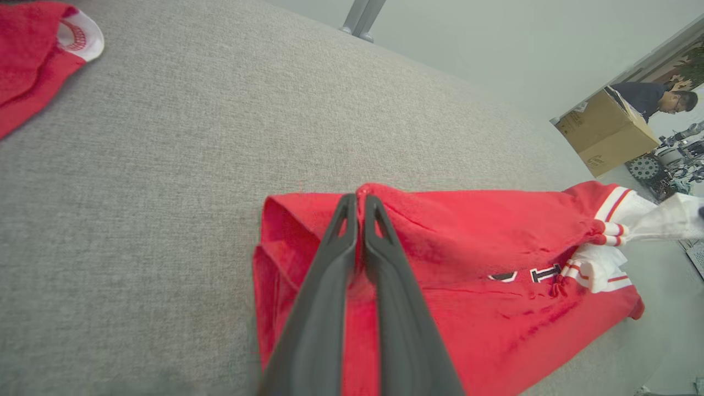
Query: Which is closer: the spot at (195,253), the spot at (340,182)?
Result: the spot at (195,253)
Query: I want the one farther from the camera, the spot at (221,164) or the spot at (608,150).
Result: the spot at (608,150)
Query: how far the spot at (221,164) from the spot at (195,253)
In inches, please.
Result: 2.1 inches
Query: In this image, which is closer: the spot at (589,112) or the spot at (644,214)?
Result: the spot at (644,214)
Query: How far away from the viewer does the spot at (530,97) sit? In inches, please.
Result: 35.9 inches
